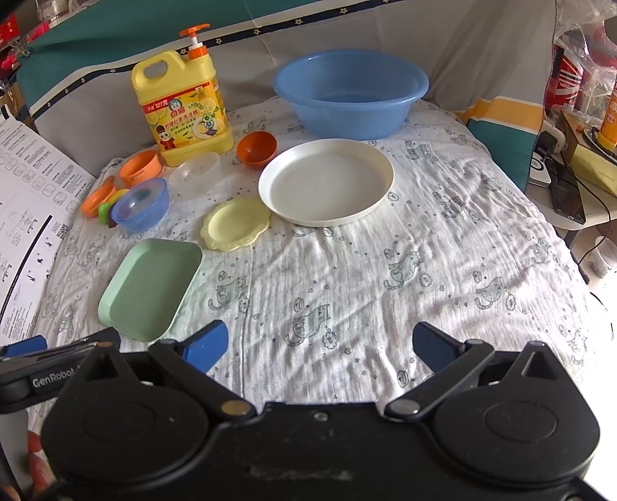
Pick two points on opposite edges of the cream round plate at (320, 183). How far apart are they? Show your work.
Physical size ≈ 19.0 cm
Opposite edges: (259, 189), (393, 176)
Size in the image = √((393 − 259)² + (189 − 176)²) = 135 px
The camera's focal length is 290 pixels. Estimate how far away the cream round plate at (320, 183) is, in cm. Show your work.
Distance = focal length × physical size / size in the image = 290 × 19.0 / 135 = 40.8 cm
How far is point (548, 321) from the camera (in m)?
0.230
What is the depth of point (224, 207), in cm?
39.2
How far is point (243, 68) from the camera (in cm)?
51.7
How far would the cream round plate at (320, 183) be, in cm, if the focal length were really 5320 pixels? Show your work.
Distance = focal length × physical size / size in the image = 5320 × 19.0 / 135 = 748.7 cm
